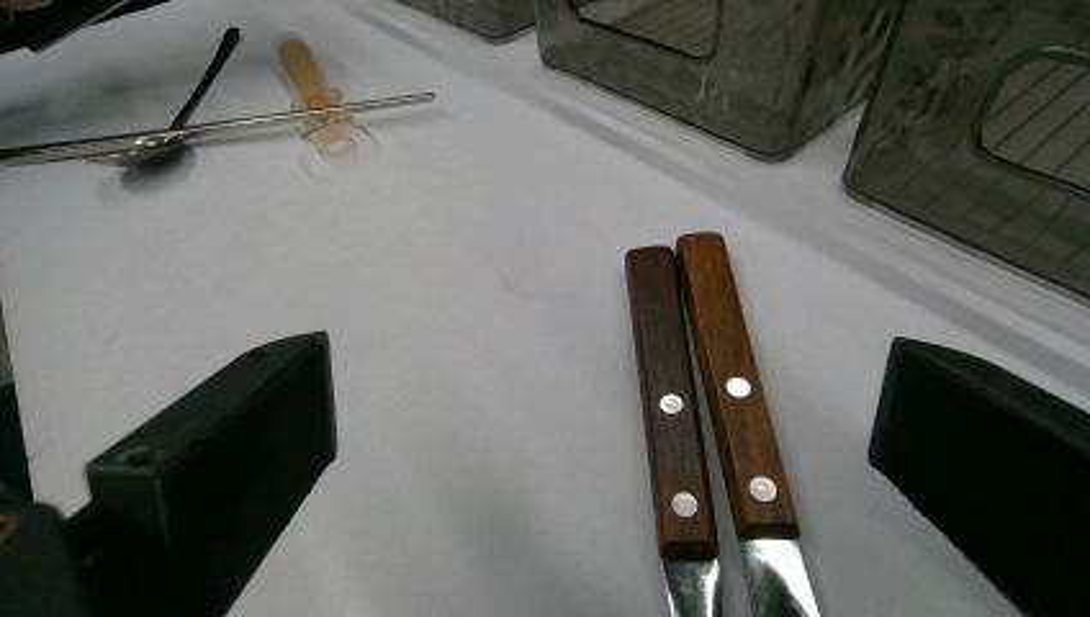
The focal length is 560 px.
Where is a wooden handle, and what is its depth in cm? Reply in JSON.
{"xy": [687, 536], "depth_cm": 12.1}
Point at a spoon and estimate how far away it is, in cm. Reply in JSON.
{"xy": [145, 155], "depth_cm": 27.0}
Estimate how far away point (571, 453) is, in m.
0.148
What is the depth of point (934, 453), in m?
0.076
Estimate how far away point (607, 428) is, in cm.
15.1
